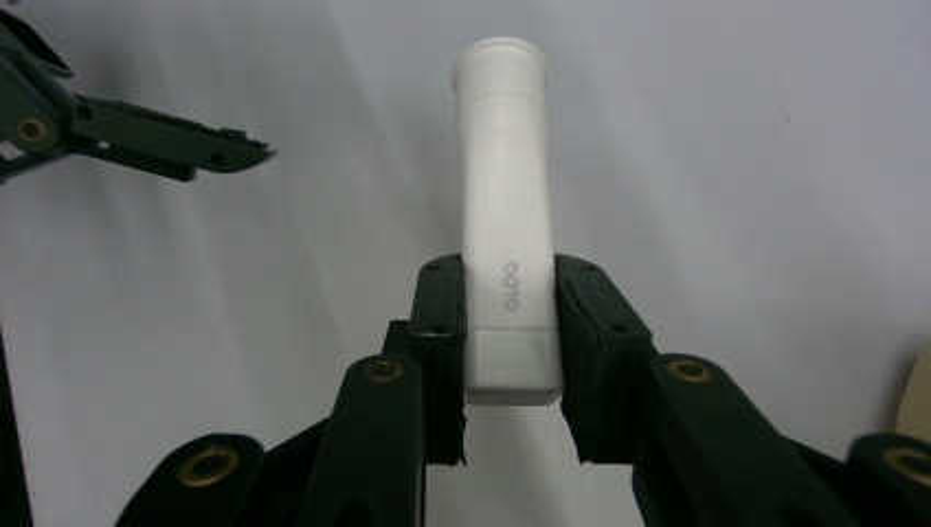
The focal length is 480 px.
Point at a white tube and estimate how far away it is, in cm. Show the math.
Position in the image: (503, 231)
Edge pixels: (465, 223), (550, 220)
Apparent size = sqrt((550 - 465)**2 + (223 - 220)**2) = 85 px
Physical size ~ 1.6 cm
Depth = focal length * physical size / apparent size = 480 * 1.6 / 85 = 9.0 cm
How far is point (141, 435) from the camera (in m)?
0.174
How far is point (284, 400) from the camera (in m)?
0.177
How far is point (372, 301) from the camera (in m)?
0.185
